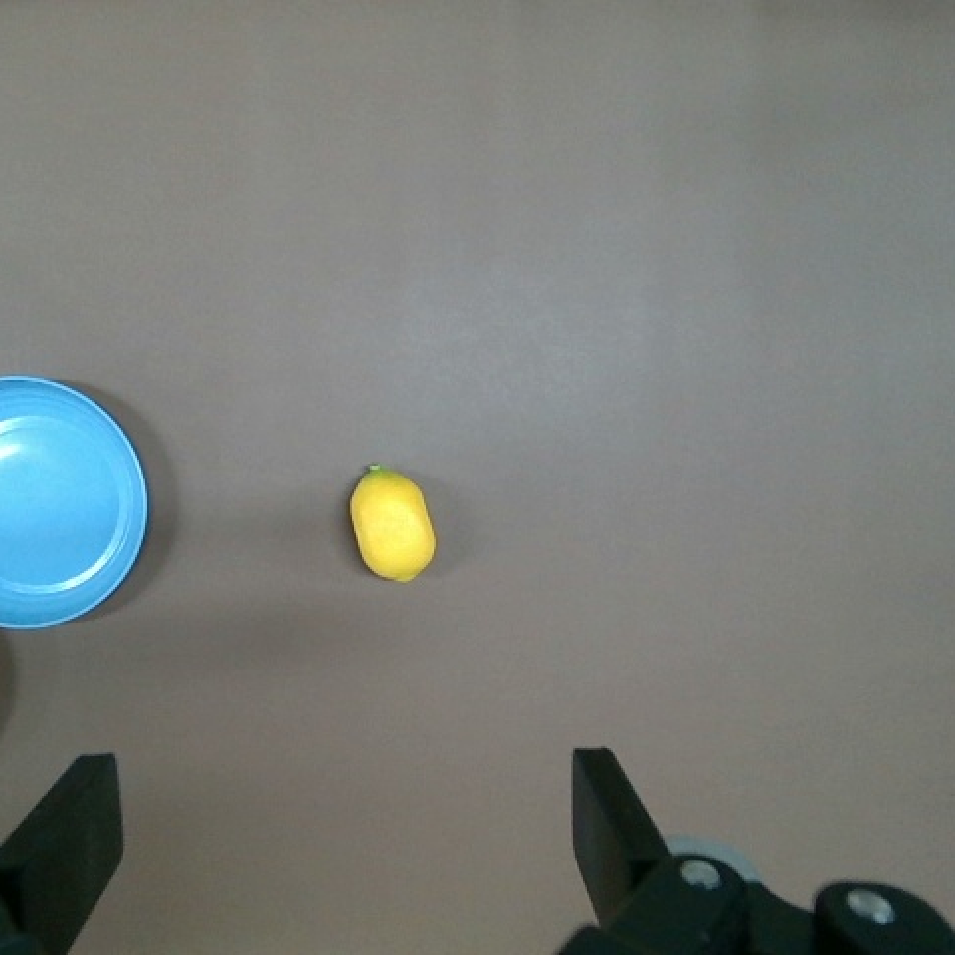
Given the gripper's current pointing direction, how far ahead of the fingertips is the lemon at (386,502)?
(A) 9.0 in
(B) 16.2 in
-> (B) 16.2 in
